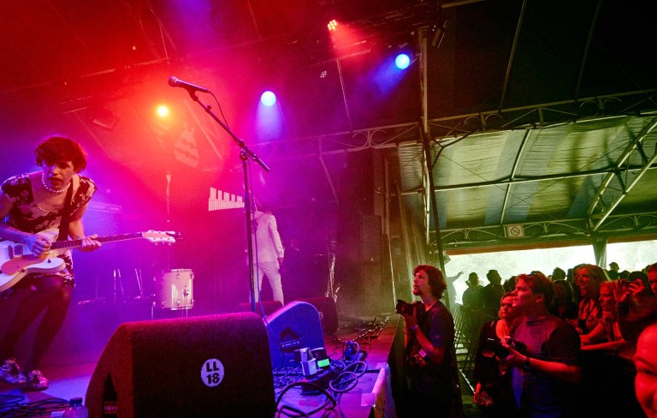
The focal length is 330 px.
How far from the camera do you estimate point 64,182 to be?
329 centimetres

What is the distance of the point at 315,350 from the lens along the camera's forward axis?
97.9 inches

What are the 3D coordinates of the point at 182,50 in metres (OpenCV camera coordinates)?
(-2.92, -3.12, 6.60)

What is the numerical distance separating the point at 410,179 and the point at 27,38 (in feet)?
34.4

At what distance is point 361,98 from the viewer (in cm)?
867

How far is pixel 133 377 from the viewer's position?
1219 mm

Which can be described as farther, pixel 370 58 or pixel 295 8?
pixel 370 58

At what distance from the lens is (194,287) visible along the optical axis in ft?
24.1

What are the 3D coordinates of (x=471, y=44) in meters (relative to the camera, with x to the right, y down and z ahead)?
(3.43, -3.96, 8.38)

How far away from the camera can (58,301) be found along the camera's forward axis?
10.1ft

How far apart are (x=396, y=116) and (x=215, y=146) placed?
193 inches

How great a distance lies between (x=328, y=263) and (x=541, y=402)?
540cm

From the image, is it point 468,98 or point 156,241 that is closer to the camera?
point 156,241

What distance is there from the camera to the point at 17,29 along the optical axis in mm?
5990

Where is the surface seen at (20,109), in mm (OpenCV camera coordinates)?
(-5856, -1884, 6114)

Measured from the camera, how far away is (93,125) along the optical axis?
7.33m

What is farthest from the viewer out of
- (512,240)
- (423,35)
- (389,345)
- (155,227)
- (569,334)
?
(512,240)

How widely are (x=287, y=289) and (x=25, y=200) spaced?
5.65 metres

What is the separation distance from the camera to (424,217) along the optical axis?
13.1 m

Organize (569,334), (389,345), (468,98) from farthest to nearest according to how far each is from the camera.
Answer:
(468,98) > (389,345) > (569,334)

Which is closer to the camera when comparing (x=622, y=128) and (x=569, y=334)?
(x=569, y=334)

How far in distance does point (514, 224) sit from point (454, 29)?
1021cm

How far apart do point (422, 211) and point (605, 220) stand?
7.78 meters
